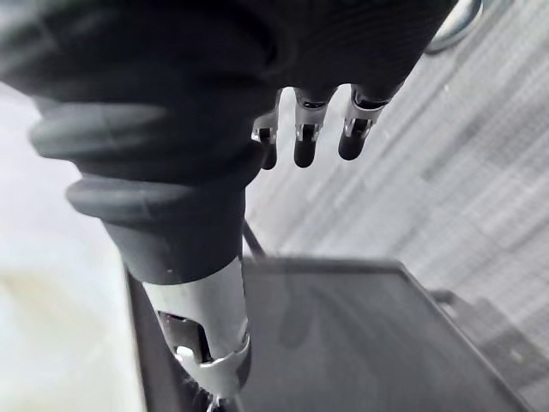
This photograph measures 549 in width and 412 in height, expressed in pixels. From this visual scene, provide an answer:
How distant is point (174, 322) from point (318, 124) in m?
0.141

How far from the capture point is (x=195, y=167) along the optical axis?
5.3 centimetres

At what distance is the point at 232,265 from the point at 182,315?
2.0 centimetres

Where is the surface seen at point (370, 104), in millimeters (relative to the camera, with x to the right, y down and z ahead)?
(50, -54, 126)

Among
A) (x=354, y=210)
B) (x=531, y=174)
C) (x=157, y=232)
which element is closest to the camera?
(x=157, y=232)

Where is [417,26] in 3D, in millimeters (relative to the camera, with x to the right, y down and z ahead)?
(36, -46, 62)

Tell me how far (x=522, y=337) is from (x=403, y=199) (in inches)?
14.42

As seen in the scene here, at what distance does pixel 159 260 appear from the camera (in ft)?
0.203

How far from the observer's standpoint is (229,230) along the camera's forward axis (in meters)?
0.067

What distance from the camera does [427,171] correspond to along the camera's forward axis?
2.141ft

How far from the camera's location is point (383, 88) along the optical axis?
90mm

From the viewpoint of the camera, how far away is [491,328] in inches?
20.18

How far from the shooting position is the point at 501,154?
0.546 m

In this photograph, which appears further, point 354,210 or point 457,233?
point 354,210

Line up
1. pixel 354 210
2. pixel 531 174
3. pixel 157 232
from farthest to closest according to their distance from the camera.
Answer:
pixel 354 210
pixel 531 174
pixel 157 232

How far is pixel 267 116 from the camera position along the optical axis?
141 millimetres

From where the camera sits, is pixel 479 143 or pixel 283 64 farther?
pixel 479 143

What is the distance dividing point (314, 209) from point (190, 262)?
2.888 feet

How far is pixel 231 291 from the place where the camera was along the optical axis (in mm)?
77

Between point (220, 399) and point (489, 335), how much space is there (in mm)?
628

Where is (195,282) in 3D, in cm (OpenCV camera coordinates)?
(-1.9, 1.8, 6.7)

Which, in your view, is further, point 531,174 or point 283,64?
point 531,174

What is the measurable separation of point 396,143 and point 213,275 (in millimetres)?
781
